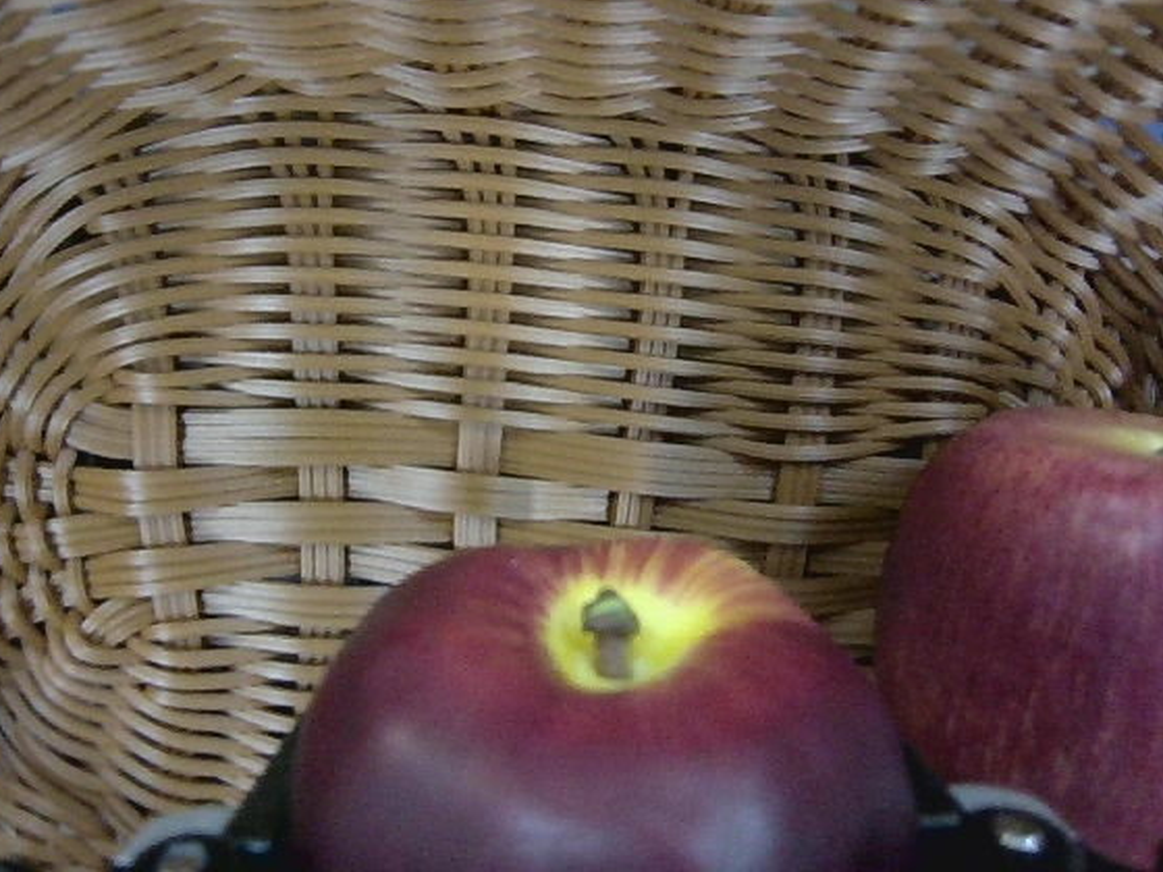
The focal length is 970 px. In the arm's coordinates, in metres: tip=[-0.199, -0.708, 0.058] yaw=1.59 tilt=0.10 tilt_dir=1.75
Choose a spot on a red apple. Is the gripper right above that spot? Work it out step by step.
Red apple: pixel (609, 706)
Going straight down, the gripper lands at: (543, 631)
Error right in the picture ≈ -0.004 m
Error up in the picture ≈ 0.024 m (as if seen from straight overhead; perspective puts the point's pixel below the landing spot)
Picture right, in the arm's axes = (cos(yaw), sin(yaw)) = (cos(1.59), sin(1.59)) = (-0.019, 1.000)
Picture up, in the arm's axes = (-sin(yaw), cos(yaw)) = (-1.000, -0.019)
Move = error right × picture right + error up × picture up = -0.004 × (-0.019, 1.000) + 0.024 × (-1.000, -0.019) = (-0.024, -0.004) m
New position = tip + move = (-0.199, -0.708) + (-0.024, -0.004) = (-0.223, -0.712) m
Length of the move = √((-0.024)² + (-0.004)²) = 0.024 m
Lined up (within 0.02 m)? 0.024 ≥ 0.02, so no
